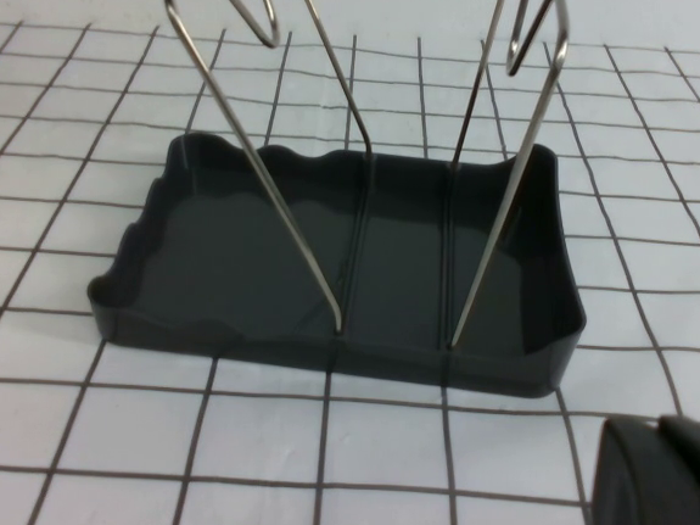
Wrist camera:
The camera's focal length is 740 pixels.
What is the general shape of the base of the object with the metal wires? Roughly rectangular
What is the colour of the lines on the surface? Black
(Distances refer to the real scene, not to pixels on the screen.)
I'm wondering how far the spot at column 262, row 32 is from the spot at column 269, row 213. Straight line: 21.3 cm.
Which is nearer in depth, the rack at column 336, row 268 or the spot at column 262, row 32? That's the rack at column 336, row 268.
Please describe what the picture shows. A dark tray with bent metal wires rising from it rests on a white surface marked with a grid, and part of a dark object is visible in the lower right corner.
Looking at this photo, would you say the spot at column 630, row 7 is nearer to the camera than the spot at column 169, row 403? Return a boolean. false
